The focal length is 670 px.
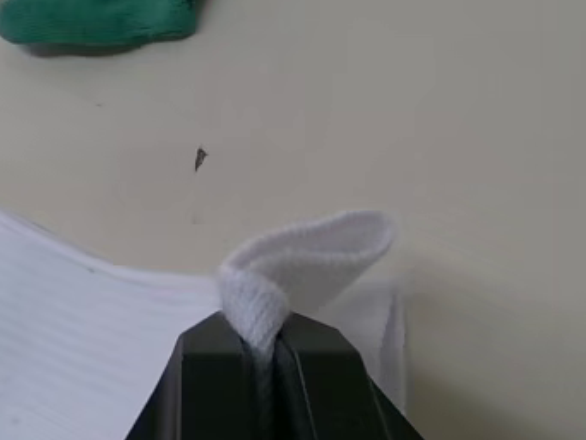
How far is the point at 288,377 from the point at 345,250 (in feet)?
0.16

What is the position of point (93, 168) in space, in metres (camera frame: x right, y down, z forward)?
(-0.056, -0.014, 0.183)

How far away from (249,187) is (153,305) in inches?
1.48

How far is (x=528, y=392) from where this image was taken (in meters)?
0.12

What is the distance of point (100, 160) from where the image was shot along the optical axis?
184mm

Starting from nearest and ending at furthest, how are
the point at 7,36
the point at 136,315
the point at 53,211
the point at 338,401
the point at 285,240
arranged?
the point at 338,401, the point at 285,240, the point at 136,315, the point at 53,211, the point at 7,36

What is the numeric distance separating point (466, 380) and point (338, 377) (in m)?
0.06

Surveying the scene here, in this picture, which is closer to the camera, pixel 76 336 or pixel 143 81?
pixel 76 336

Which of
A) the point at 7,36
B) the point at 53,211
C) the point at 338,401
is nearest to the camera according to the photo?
the point at 338,401

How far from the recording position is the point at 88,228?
17.1cm

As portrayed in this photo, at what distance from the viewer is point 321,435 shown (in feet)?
0.21

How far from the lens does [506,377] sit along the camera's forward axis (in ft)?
0.40

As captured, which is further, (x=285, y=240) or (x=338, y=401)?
(x=285, y=240)

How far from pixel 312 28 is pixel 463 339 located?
0.10 metres

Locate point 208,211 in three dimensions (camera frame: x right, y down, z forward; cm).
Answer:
(-2.1, -0.2, 16.3)

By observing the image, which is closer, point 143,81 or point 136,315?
point 136,315

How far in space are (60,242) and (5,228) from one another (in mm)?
19

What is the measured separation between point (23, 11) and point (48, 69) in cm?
2.1

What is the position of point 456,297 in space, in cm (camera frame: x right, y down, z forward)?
(3.0, 1.5, 13.1)

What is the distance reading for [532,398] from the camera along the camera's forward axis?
120 millimetres

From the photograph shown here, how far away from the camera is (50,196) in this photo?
182 millimetres

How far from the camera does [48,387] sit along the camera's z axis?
143 mm

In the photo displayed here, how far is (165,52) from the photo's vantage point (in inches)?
7.80
